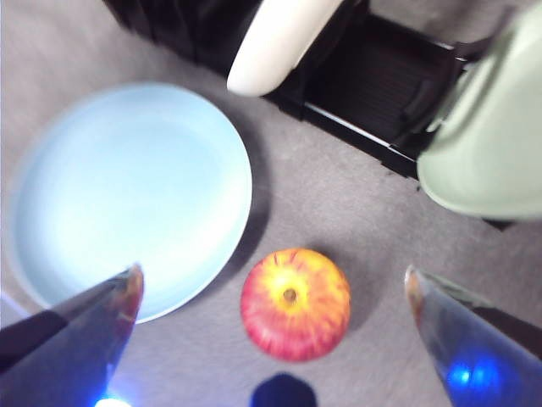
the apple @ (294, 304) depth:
22 centimeters.
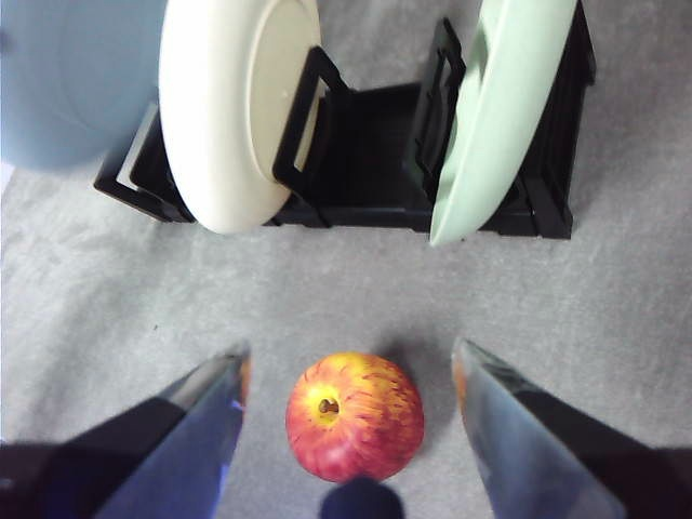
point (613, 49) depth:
31 centimeters.
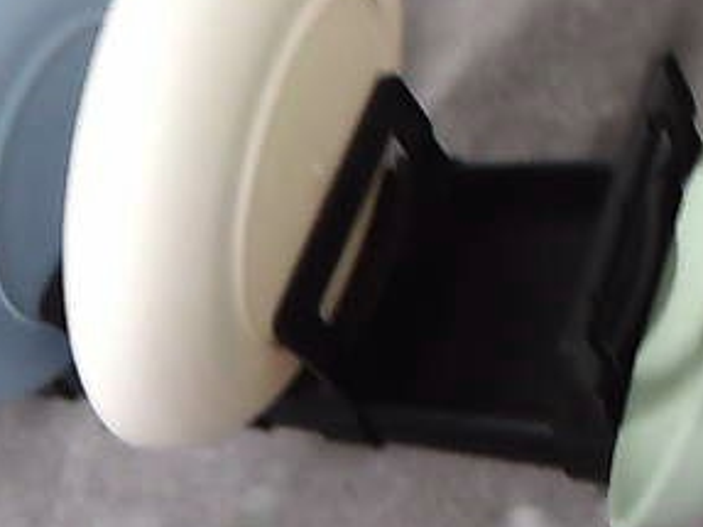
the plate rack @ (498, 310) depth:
39 centimeters.
